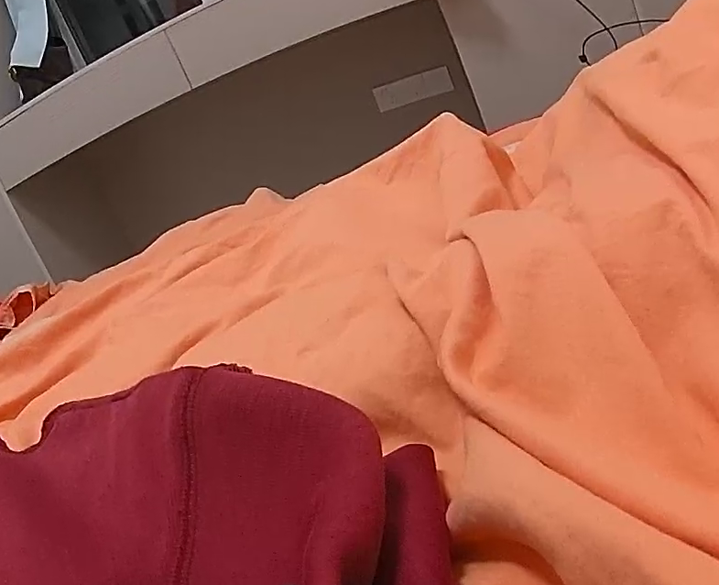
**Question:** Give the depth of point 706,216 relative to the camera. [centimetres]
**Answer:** roughly 26.6 centimetres

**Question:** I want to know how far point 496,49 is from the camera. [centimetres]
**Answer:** roughly 161.7 centimetres

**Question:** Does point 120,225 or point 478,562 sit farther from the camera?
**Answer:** point 120,225

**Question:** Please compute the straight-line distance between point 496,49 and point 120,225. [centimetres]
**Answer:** roughly 150.6 centimetres

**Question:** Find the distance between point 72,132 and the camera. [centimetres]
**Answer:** roughly 182.0 centimetres

